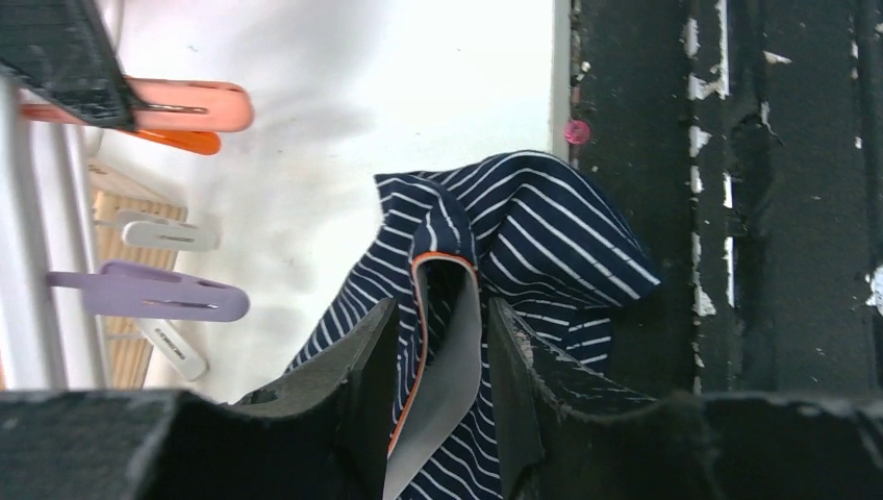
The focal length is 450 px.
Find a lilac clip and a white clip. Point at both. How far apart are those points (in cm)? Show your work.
Lilac clip: pixel (133, 291), depth ≈ 16.9 cm
White clip: pixel (157, 330), depth ≈ 29.6 cm
Difference in the image plane ≈ 8.3 cm
Depth difference = 29.6 − 16.9 = 12.7 cm
Straight-line distance = √(difference in the image plane² + depth difference²) = √(8.3² + 12.7²) = 15.2 cm
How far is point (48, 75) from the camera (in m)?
0.14
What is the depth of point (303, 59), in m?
0.27
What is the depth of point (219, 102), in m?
0.16
